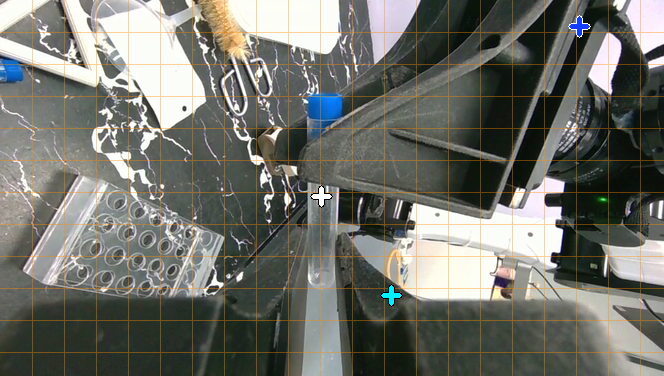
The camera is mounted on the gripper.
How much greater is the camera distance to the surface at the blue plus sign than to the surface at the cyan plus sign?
0.052 meters
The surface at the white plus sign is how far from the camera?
0.130 meters
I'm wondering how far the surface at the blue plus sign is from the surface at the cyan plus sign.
0.128 meters
